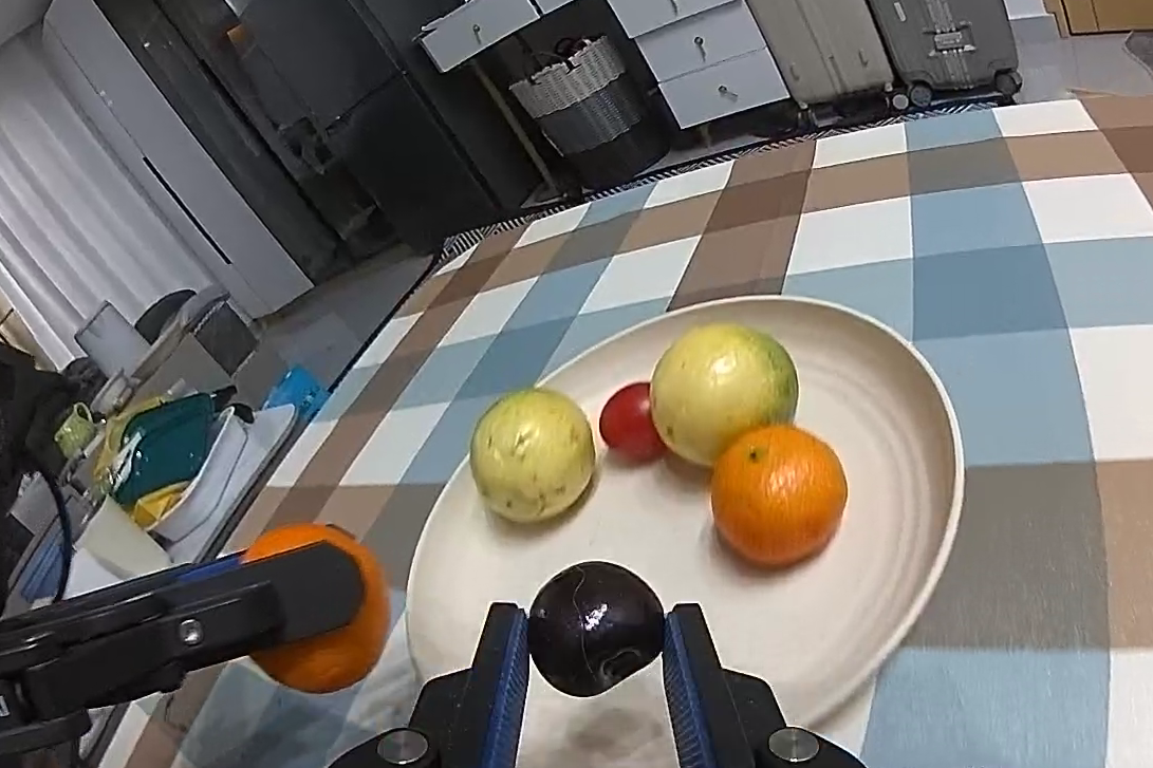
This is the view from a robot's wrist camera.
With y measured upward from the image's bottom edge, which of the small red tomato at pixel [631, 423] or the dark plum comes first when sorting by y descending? The small red tomato
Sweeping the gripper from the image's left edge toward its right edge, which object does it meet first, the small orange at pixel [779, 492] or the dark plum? The dark plum
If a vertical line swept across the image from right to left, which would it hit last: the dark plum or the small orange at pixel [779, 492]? The dark plum
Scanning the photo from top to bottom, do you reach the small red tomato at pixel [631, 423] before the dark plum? Yes
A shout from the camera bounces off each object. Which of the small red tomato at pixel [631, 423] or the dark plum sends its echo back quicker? The dark plum
